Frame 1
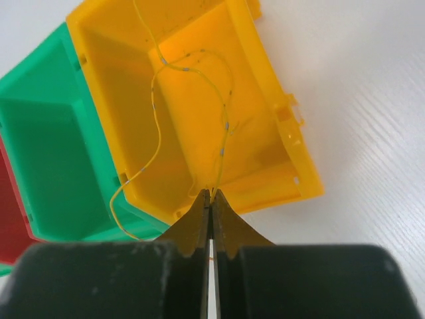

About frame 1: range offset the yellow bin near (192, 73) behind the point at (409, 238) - 5 centimetres
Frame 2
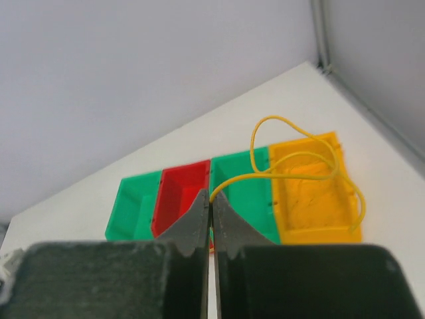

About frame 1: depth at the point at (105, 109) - 18 centimetres
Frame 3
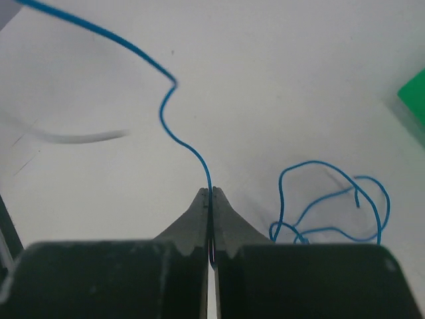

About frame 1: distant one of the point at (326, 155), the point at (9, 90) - The point at (9, 90)
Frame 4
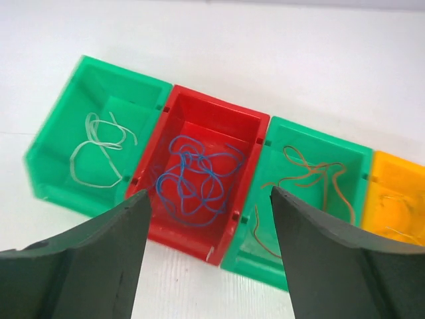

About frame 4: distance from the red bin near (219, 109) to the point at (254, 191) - 11 centimetres
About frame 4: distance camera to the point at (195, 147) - 36 centimetres
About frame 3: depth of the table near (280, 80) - 24 centimetres
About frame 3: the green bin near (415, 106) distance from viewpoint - 18 centimetres
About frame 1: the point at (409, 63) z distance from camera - 17 centimetres
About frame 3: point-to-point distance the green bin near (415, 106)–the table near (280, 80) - 11 centimetres
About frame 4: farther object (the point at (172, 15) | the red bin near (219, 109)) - The point at (172, 15)
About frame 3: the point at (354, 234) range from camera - 19 centimetres
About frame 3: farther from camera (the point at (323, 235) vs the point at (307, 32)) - The point at (307, 32)
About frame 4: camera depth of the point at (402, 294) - 5 centimetres
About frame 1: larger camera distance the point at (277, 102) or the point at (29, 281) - The point at (277, 102)
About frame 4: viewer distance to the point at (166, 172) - 35 centimetres
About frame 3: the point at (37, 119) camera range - 33 centimetres
